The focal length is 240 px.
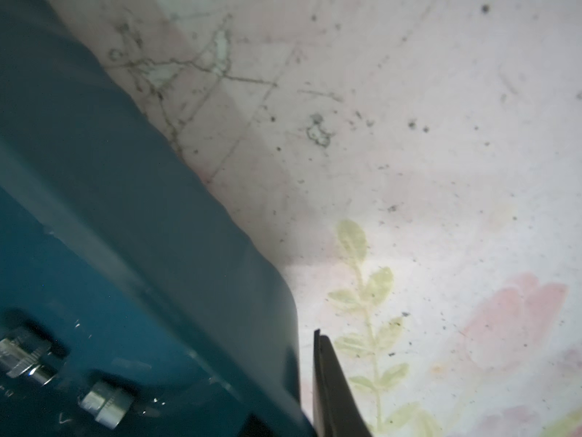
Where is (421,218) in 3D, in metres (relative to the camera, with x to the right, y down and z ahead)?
(0.063, 0.000, 0.114)

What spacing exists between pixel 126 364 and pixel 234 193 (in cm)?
10.9

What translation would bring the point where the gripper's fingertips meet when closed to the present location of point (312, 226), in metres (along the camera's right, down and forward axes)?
(0.005, -0.045, 0.020)

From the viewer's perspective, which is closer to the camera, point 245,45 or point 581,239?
point 245,45

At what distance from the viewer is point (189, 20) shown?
3.42 inches

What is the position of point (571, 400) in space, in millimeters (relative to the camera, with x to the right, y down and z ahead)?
(196, 119, 163)

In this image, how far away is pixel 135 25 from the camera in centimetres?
8.8

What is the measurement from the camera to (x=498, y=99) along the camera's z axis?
0.094m

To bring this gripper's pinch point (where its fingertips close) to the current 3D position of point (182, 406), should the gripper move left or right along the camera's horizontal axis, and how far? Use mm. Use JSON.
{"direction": "left", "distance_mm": 68}

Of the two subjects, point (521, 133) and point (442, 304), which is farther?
point (442, 304)

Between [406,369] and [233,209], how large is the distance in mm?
141

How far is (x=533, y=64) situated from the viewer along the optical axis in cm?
8.9

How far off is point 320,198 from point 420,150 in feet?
0.155

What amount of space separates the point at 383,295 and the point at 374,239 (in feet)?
0.107

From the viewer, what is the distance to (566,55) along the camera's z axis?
0.289 ft

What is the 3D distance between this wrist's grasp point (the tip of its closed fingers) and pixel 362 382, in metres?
0.089

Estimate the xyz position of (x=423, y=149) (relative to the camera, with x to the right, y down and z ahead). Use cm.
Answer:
(5.7, -2.8, 10.2)

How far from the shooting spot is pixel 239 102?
0.318 ft

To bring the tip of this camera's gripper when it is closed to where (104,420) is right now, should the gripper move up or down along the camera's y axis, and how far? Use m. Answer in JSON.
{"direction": "down", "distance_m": 0.054}

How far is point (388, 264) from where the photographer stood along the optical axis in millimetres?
124

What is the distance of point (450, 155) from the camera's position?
0.103m

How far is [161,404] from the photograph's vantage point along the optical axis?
0.490 ft

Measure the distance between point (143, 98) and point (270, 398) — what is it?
0.105 m
